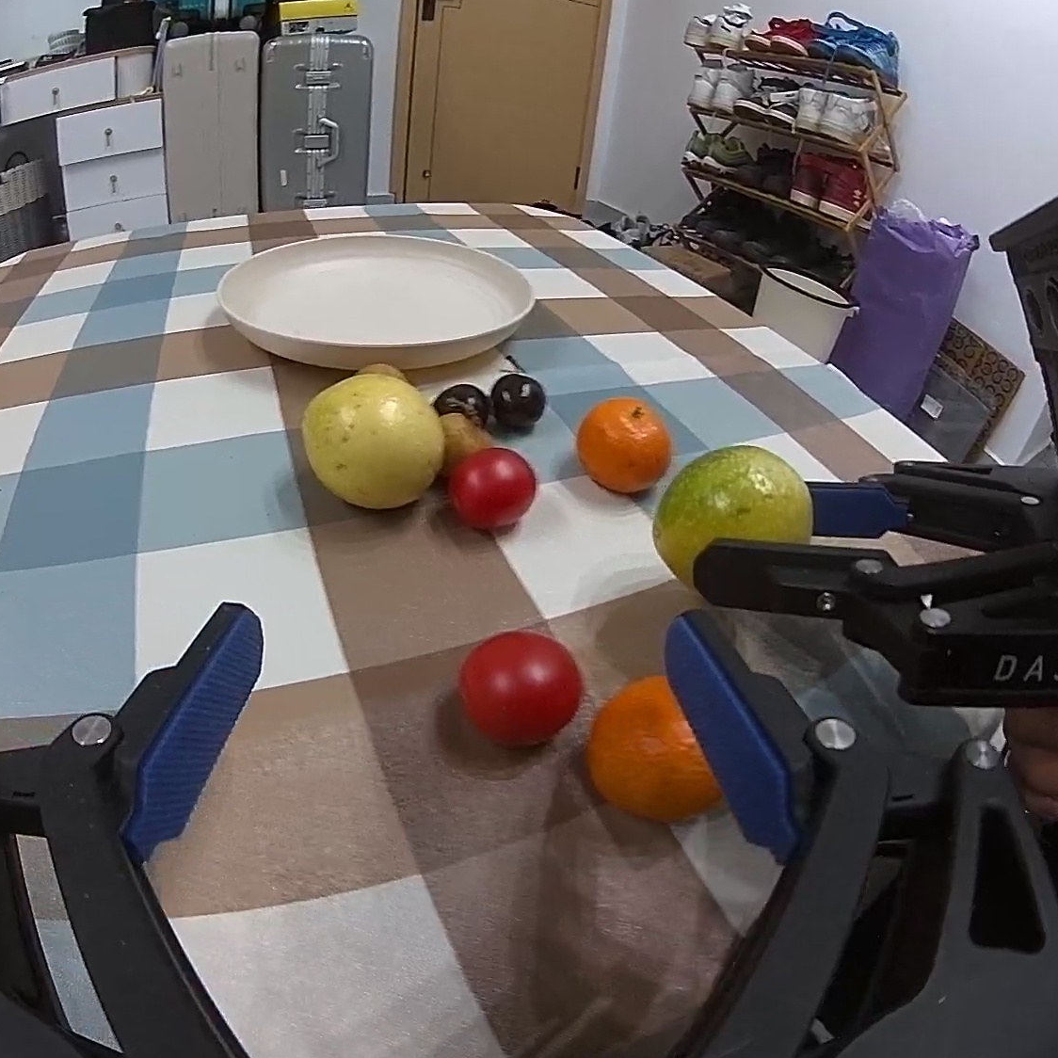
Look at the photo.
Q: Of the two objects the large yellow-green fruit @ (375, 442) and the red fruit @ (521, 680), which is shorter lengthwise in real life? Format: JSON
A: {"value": "red fruit"}
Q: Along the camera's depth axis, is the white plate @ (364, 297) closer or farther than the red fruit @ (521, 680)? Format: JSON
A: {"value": "farther"}
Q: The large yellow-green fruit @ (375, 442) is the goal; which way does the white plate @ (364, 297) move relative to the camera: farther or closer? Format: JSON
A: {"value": "closer"}
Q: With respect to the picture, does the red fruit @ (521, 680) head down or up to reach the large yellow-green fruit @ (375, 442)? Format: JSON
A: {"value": "up"}
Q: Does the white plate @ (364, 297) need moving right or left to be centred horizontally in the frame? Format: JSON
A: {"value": "right"}
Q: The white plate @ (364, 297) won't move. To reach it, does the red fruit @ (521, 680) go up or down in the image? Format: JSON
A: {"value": "up"}
